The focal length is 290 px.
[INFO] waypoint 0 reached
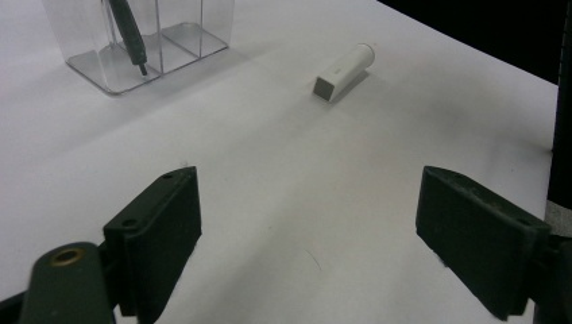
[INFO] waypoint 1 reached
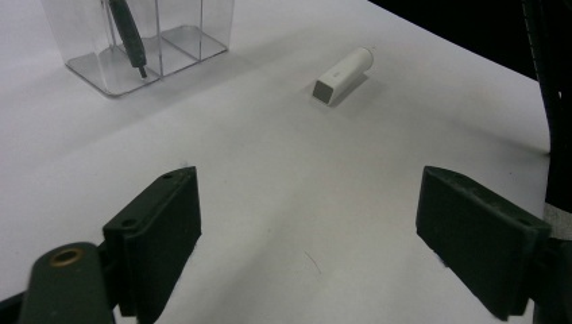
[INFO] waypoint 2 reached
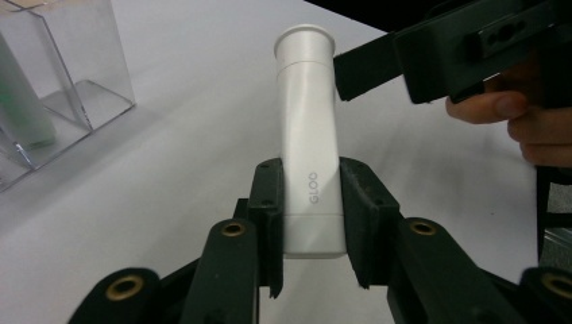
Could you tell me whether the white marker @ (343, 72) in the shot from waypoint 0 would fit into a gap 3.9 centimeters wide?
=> Yes.
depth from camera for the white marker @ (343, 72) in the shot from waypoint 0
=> About 26.1 centimeters.
